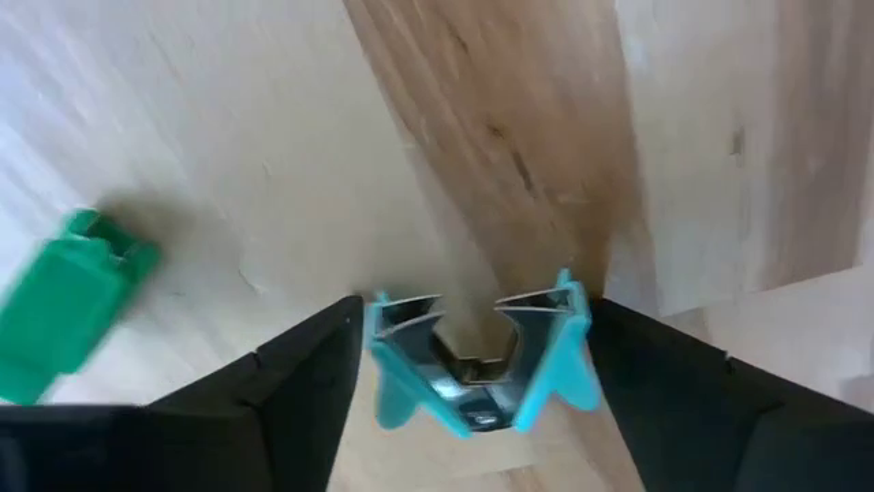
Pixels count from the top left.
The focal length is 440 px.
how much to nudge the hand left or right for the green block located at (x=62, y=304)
86 mm left.

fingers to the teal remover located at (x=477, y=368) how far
Approximately 10 mm.

